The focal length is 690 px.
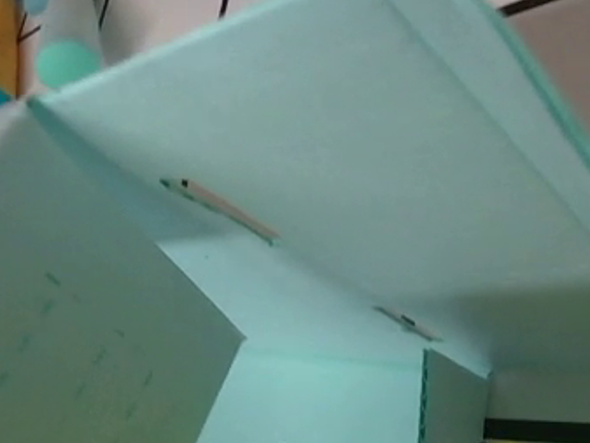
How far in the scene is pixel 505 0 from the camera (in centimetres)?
16.9

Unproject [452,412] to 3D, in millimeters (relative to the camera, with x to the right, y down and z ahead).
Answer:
(29, 35, 125)

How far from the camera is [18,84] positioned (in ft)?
1.277

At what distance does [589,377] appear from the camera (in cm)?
12.3

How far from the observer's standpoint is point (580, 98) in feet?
0.473

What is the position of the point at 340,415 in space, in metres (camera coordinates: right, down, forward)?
(0.011, 0.045, 0.160)

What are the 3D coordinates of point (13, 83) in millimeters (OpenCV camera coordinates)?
(-147, -73, 381)

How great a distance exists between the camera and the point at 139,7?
319 mm

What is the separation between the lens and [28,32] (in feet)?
1.352

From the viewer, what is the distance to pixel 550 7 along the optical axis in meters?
0.158

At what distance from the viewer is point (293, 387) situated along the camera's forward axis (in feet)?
0.566

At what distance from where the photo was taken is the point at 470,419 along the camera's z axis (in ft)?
0.427
